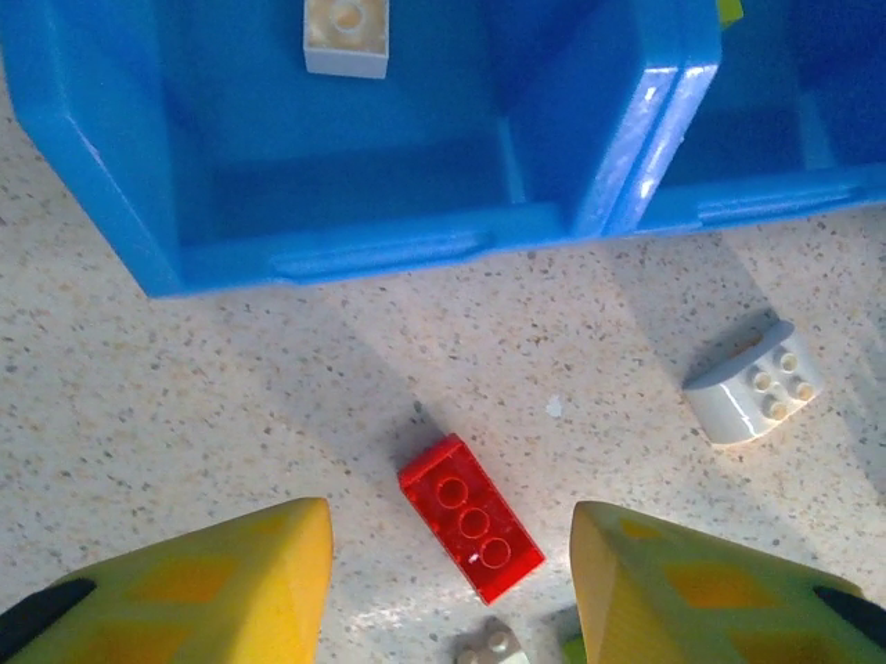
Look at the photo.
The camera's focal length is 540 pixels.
Q: If paper is unrolled rightward across the image from beyond both, which of the curved white brick at pixel (752,388) or the red brick at pixel (471,520) vanishes under it first?
A: the red brick
Q: If someone wants to set a spoon beside the curved white brick at pixel (752,388) on the side opposite the gripper, which side, left or right, in the camera's view should they use?
A: right
